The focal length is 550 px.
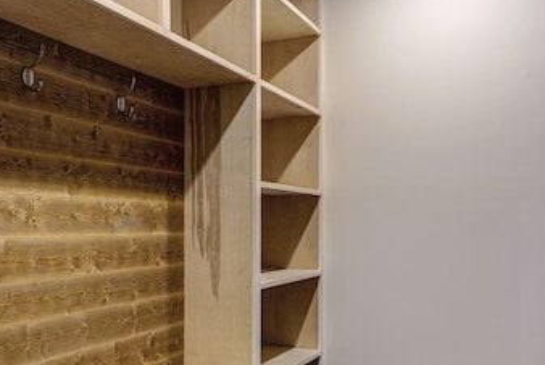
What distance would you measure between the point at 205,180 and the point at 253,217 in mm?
272

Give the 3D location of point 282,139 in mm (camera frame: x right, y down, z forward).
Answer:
(61, -227, 3064)

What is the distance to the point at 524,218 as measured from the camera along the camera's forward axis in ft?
8.30

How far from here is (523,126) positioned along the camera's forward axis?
256 cm

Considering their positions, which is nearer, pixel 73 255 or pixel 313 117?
pixel 73 255

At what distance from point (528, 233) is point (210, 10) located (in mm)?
1732

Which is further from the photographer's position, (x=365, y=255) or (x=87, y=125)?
(x=365, y=255)

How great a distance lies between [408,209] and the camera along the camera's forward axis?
2757mm

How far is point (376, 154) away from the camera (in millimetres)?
2851

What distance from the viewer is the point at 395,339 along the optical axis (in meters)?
2.74

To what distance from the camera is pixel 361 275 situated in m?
2.84

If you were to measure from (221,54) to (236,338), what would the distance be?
1167 millimetres

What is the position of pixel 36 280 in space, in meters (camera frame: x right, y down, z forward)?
(-0.71, 0.30, 1.69)

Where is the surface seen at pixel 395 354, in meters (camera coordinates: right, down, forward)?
(0.63, 0.88, 2.73)

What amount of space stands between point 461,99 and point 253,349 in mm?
1541

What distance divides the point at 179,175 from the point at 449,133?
4.30 feet

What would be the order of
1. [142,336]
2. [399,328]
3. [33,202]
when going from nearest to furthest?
[33,202] < [142,336] < [399,328]

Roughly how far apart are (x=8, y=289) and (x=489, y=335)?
2069 mm

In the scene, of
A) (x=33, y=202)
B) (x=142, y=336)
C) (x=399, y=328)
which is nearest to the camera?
(x=33, y=202)

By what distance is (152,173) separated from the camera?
2.22m

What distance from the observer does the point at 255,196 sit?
2266 mm

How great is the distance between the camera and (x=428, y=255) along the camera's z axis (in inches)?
106

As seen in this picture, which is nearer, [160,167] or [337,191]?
[160,167]
